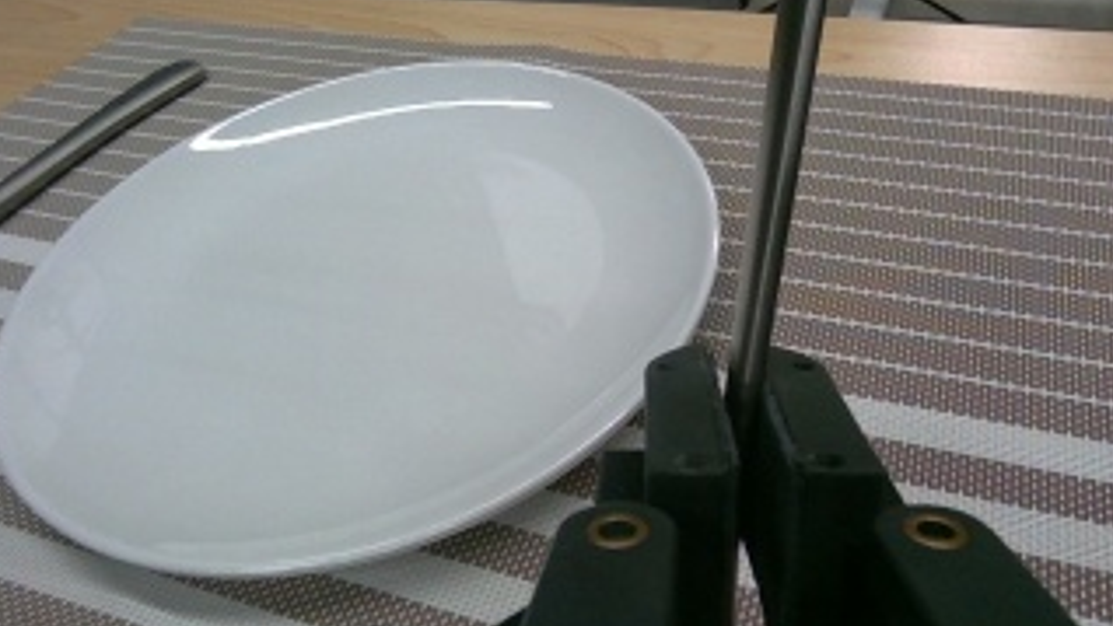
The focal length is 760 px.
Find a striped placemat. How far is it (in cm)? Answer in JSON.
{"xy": [971, 285], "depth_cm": 21.3}
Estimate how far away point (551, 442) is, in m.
0.170
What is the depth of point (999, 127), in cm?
25.9
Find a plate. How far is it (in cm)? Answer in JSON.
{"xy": [337, 330], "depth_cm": 21.7}
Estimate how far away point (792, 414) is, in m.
0.085
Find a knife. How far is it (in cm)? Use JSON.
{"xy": [176, 78], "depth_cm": 32.1}
